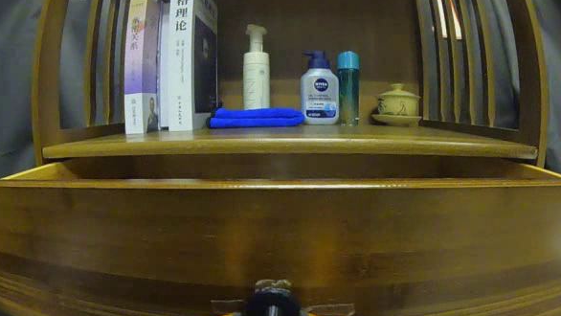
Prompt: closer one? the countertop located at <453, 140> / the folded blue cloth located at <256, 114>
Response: The countertop.

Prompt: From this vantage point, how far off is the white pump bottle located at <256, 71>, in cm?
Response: 48.4 cm.

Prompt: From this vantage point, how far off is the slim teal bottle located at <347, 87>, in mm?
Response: 489 mm.

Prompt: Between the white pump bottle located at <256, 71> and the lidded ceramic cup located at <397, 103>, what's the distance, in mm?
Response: 237 mm.

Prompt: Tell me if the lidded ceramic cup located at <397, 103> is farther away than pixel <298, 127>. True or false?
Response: True.

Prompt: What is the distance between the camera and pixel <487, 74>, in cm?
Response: 33.0 cm.

